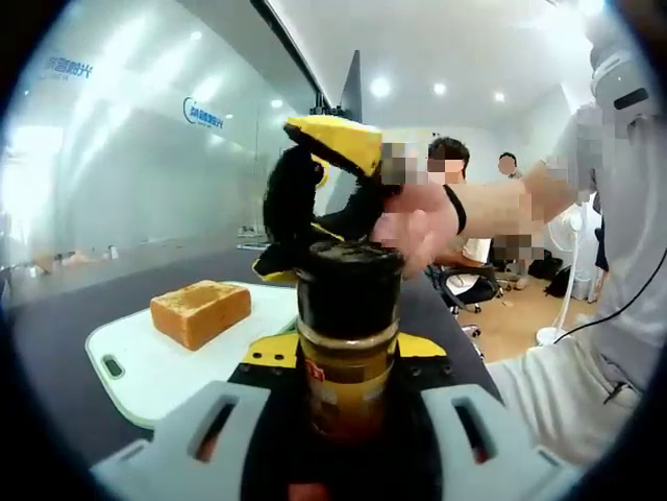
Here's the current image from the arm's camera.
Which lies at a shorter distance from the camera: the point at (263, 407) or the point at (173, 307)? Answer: the point at (263, 407)
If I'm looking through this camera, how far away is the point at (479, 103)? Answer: approximately 1941 mm
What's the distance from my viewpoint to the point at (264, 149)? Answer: approximately 1148 mm
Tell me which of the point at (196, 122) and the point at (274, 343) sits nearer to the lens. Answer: the point at (274, 343)
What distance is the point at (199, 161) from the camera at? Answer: approximately 670 mm
